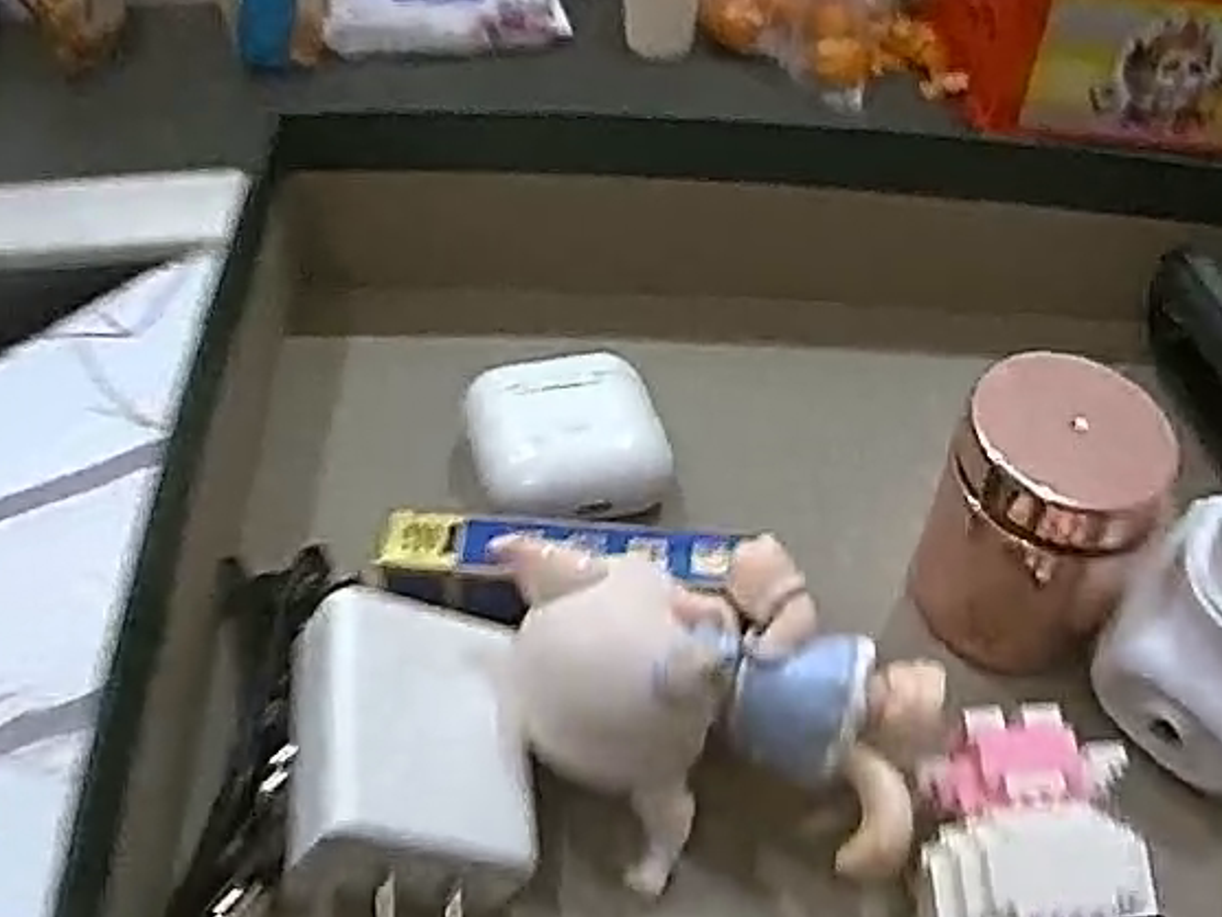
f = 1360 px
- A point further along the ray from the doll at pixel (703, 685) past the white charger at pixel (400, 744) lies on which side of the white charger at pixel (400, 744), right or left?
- left
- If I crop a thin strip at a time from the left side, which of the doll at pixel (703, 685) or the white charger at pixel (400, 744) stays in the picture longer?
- the doll
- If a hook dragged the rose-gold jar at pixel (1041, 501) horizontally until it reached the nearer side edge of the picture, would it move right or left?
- right
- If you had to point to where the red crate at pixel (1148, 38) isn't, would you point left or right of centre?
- left
